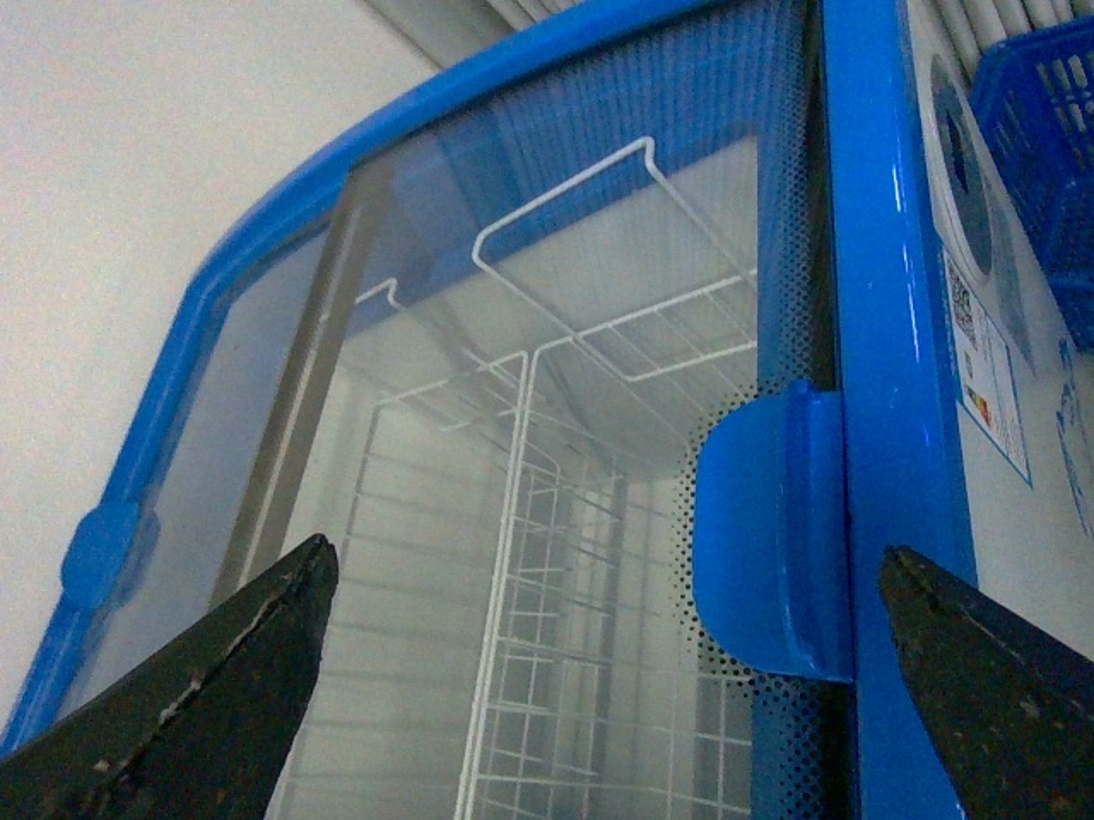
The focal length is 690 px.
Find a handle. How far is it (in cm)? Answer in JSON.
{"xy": [770, 532], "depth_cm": 17.6}
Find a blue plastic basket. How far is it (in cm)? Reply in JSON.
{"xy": [1043, 103], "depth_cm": 80.4}
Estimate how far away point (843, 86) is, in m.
0.236
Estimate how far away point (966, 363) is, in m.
0.222
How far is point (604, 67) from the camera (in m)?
0.328
